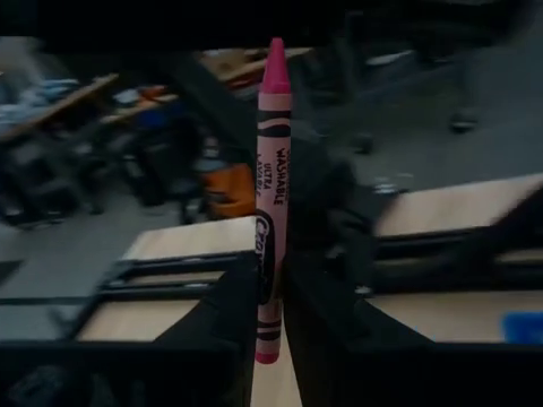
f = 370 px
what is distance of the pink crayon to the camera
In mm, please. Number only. 88
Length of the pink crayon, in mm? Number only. 88
